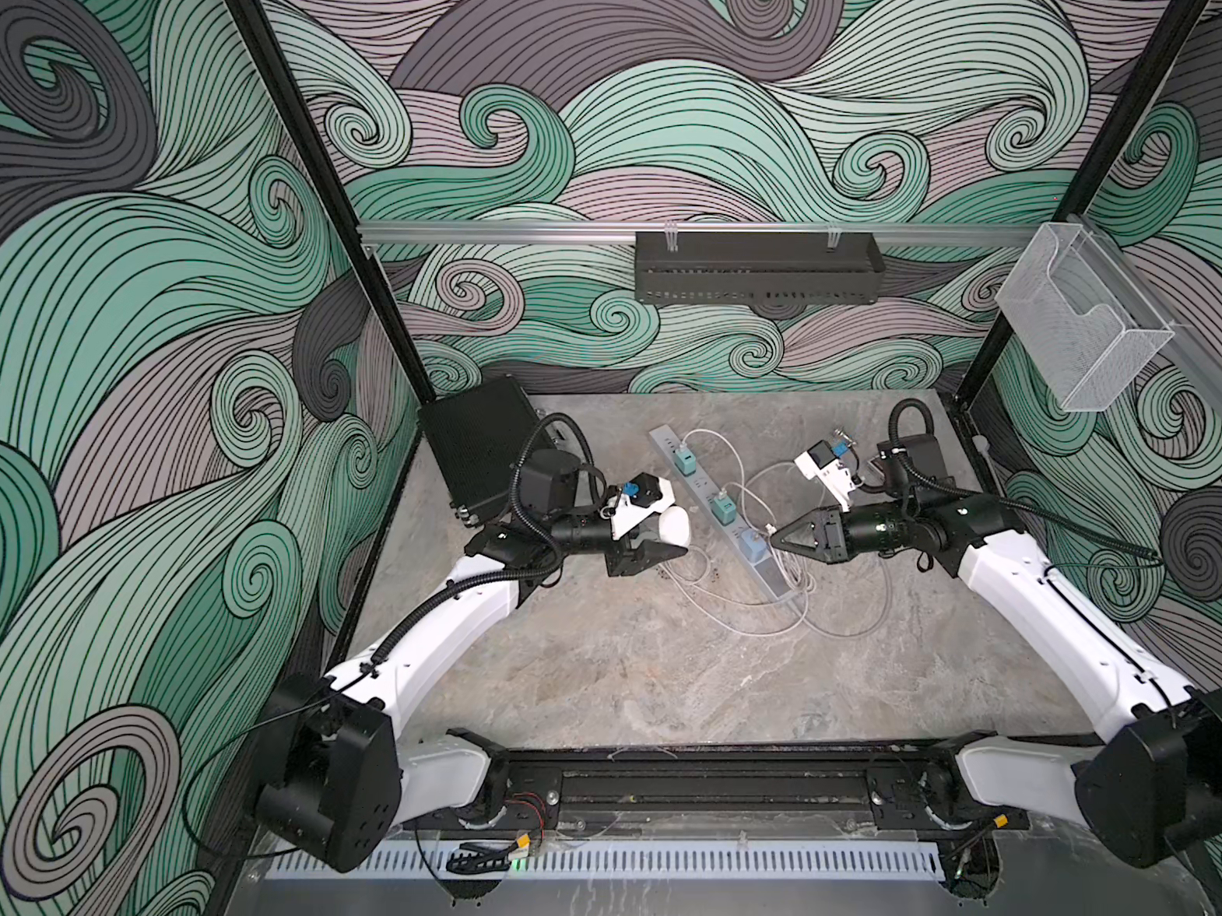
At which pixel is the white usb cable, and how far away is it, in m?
(807, 599), 0.930 m
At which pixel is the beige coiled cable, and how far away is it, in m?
(796, 633), 0.899 m
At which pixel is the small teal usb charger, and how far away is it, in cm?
(686, 464), 103.5 cm
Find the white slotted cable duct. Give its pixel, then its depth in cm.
(511, 861), 70.8 cm
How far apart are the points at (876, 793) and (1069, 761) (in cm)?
31.2
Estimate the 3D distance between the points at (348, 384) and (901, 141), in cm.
99.2
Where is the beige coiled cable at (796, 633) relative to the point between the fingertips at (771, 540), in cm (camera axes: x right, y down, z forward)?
6.8, 17.7, 16.3
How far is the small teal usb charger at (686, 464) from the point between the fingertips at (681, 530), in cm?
28.8
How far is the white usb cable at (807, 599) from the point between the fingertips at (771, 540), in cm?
25.1
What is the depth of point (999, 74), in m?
0.797
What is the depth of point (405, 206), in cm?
95.5
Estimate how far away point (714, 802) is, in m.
0.759
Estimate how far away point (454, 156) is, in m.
0.873
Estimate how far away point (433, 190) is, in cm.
93.7
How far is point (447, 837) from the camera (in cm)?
72.5
